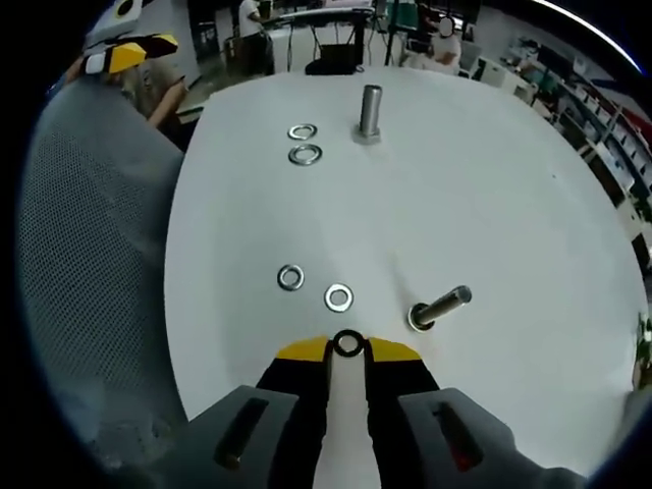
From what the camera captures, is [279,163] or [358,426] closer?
[358,426]

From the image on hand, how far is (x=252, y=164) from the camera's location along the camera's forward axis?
8.20 inches

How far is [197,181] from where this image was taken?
0.651 ft

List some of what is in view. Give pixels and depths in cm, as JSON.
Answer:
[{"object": "small stud", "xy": [440, 305], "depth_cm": 9.9}, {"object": "washer", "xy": [348, 343], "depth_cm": 12.8}]

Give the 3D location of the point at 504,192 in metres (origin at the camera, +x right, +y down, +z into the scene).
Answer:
(0.203, -0.064, 0.205)

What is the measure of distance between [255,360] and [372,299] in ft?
0.30

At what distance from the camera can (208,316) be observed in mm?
131

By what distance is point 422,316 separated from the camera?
4.74 inches

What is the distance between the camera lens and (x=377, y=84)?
0.34 m

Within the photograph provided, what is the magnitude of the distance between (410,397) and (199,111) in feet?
3.50

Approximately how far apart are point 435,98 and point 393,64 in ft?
6.03

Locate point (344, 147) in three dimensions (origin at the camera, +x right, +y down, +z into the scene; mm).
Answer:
(5, -108, 223)

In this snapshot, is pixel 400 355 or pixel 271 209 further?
pixel 271 209

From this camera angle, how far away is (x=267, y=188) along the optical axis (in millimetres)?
190

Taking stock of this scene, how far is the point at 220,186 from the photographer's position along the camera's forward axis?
193 mm

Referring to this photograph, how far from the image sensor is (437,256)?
0.16 metres

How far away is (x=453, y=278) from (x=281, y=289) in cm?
13.0

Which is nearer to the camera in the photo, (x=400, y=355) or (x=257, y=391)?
(x=257, y=391)
